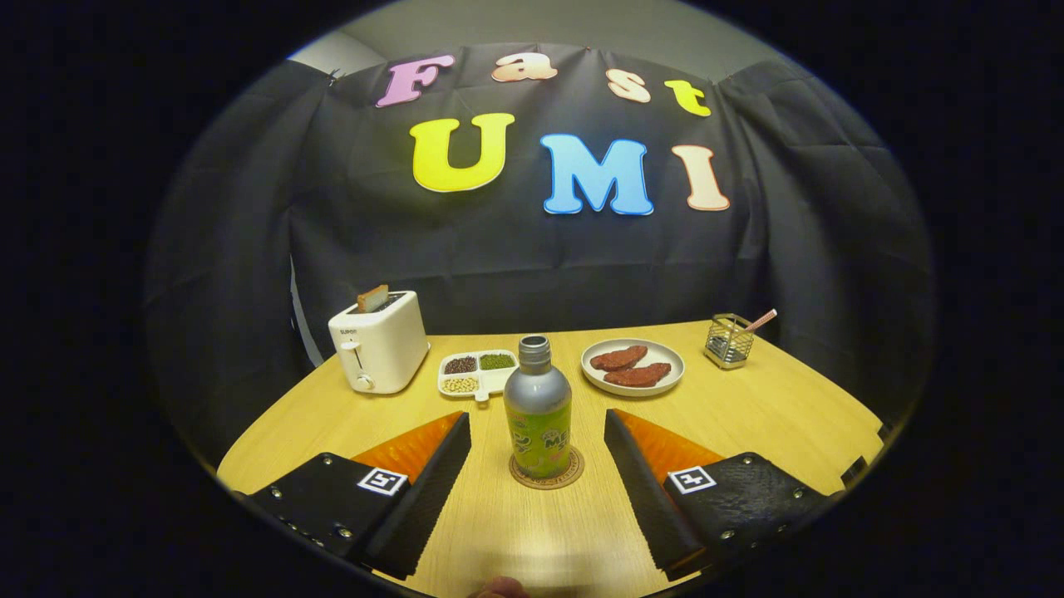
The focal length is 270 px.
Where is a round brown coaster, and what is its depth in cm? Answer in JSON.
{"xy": [547, 483], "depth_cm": 24.7}
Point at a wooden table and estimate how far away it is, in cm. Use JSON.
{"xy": [748, 414], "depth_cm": 29.9}
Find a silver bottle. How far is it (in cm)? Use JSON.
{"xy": [537, 407], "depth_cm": 20.6}
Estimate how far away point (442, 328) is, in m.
0.742
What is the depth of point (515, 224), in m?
0.682
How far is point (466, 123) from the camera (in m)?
0.566
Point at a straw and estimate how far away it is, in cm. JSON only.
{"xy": [761, 321], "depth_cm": 39.4}
